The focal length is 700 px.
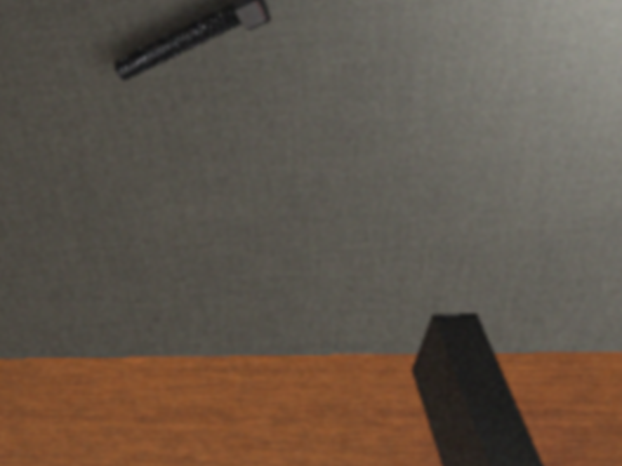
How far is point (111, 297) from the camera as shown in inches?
12.54

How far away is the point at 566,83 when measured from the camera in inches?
10.02

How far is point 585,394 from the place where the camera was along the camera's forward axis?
196.2cm

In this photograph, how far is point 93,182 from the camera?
271 millimetres

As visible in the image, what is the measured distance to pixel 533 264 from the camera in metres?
0.31

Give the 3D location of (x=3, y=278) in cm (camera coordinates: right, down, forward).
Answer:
(-14.5, 2.2, 30.7)

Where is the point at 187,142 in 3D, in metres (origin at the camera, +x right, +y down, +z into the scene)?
(-0.047, -0.035, 0.260)

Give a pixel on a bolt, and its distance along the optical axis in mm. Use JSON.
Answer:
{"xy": [199, 31], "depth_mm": 221}

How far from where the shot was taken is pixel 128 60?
22.6cm

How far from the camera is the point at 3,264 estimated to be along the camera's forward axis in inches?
11.83

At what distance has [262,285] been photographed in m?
0.32
